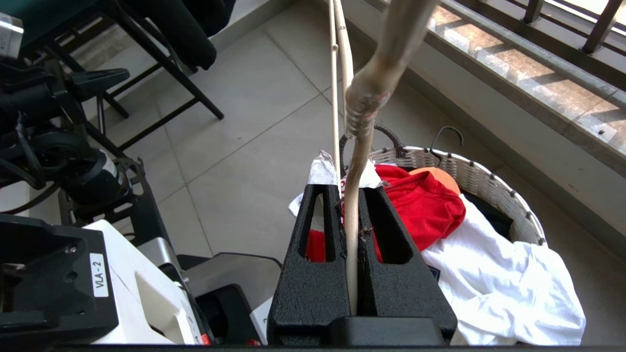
Q1. More than 1 m between the camera and the point at (458, 27)? Return a boolean.
A1. False

Q2. More than 1.3 m between the camera and the point at (477, 202)? Return a boolean.
A2. False

Q3. More than 0.2 m between the camera and the point at (538, 94)? Return a boolean.
A3. True

Q4. More than 1 m between the camera and the point at (421, 164)? Return a boolean.
A4. False

Q5. More than 3 m between the camera and the point at (177, 103)? Return a boolean.
A5. False

Q6. More than 0.7 m between the camera and the point at (358, 48)? Return a boolean.
A6. True

Q7. what is distance between the point at (177, 103) and the point at (269, 186)
(in metres) Tell me briefly.
A7. Roughly 0.687 m.

Q8. the depth at the point at (269, 186)? (in metres) Tell me briefly.
A8. Depth: 1.037 m.

